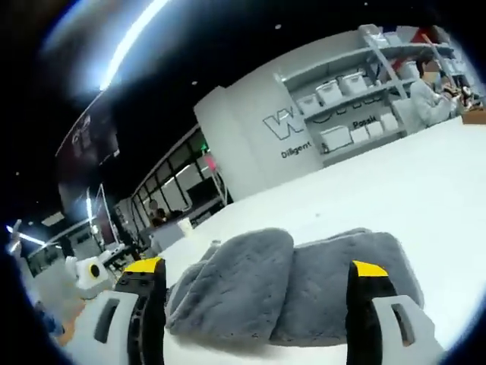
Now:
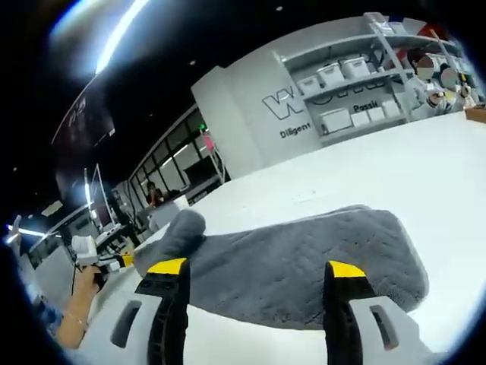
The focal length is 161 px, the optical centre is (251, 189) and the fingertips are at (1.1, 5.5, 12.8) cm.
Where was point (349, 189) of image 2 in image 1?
[351, 212]
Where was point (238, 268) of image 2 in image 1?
[246, 292]
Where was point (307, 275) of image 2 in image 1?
[312, 298]
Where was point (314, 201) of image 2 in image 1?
[317, 225]
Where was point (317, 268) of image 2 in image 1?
[321, 291]
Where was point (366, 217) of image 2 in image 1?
[369, 241]
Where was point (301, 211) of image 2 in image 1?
[305, 236]
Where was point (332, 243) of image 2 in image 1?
[336, 268]
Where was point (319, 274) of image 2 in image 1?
[325, 295]
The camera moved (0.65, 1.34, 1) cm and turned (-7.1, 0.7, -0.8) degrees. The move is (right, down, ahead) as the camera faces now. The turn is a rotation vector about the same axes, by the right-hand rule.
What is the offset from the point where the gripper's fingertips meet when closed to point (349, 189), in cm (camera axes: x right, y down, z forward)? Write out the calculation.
Same point in image 1: (351, 212)
Lens distortion: too large to triangulate
Depth by eye ≈ 28.6 cm
Right of the camera ≈ 20.0 cm
Down from the camera ≈ 0.1 cm
From the fingertips = (right, down, depth) - fingertips = (20.0, 0.1, 28.6) - (1.1, 5.5, 12.8) = (18.9, -5.4, 15.8) cm
If I closed now, would that point be between the fingertips? no
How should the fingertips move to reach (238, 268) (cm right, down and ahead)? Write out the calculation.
Same point in image 1: (246, 292)
Lens distortion: too large to triangulate
Depth by eye ≈ 21.2 cm
Right of the camera ≈ -2.0 cm
Down from the camera ≈ 11.5 cm
From the fingertips = (right, down, depth) - fingertips = (-2.0, 11.5, 21.2) - (1.1, 5.5, 12.8) = (-3.1, 6.0, 8.4) cm
If I closed now, would that point be between the fingertips? no
